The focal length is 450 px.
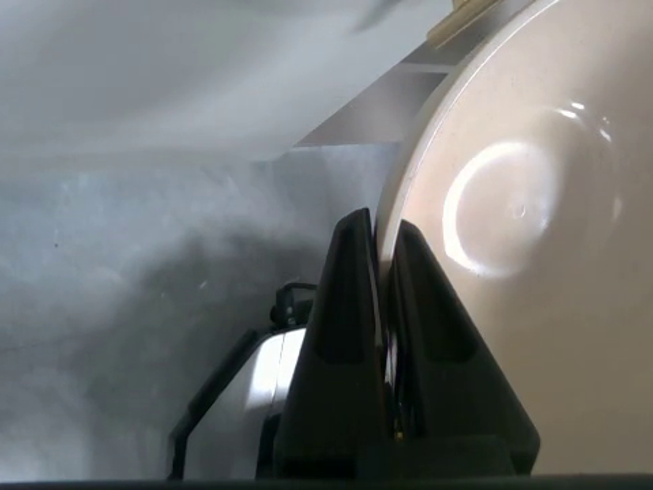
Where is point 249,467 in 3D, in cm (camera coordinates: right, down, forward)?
(-8.9, 26.0, 51.6)

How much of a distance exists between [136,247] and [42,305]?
14.8 centimetres

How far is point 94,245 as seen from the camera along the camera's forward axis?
663mm

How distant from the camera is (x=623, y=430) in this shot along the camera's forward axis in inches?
6.04

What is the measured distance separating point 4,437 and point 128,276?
27.0 cm

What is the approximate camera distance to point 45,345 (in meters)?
0.640

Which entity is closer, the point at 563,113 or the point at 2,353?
the point at 563,113

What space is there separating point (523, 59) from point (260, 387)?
464 mm

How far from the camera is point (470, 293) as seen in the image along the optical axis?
16.7 centimetres

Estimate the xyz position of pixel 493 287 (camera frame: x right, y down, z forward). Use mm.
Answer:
(66, 17, 172)

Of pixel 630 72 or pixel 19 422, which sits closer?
pixel 630 72

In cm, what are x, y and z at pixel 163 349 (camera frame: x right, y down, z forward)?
(-25.5, 16.4, 70.4)

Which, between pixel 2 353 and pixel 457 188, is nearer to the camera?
pixel 457 188

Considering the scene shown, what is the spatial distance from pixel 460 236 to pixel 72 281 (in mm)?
644

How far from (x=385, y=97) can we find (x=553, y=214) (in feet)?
1.878

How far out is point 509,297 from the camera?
173mm

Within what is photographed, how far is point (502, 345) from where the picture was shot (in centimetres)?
16.9

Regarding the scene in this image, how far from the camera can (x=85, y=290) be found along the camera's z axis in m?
0.658

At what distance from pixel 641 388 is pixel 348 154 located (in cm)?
71.4

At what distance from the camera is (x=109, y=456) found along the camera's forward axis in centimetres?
67.6

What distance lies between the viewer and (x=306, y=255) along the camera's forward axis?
2.610 ft
